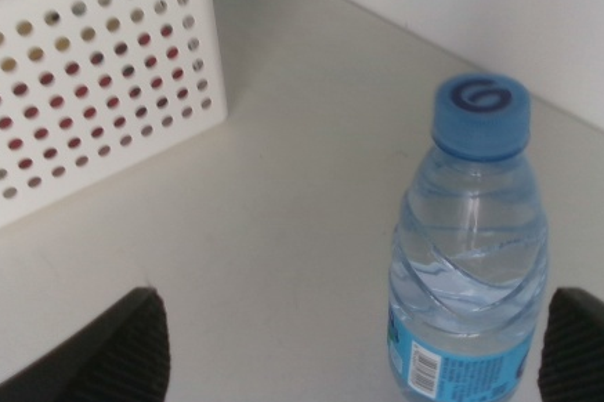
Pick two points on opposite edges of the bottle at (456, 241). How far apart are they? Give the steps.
Physical size ~ 6.4 cm
Endpoints: (392, 239), (546, 245)
Size in the image = sqrt((546 - 392)**2 + (245 - 239)**2) = 154 px
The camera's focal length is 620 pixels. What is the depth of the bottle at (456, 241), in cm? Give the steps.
Distance from the camera = focal length * physical size / size in the image = 620 * 6.4 / 154 = 25.8 cm
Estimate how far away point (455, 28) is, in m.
0.55
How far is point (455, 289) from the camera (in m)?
0.25
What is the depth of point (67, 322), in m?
0.37
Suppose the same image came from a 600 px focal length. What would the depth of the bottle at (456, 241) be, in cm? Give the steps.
Distance from the camera = focal length * physical size / size in the image = 600 * 6.4 / 154 = 24.9 cm
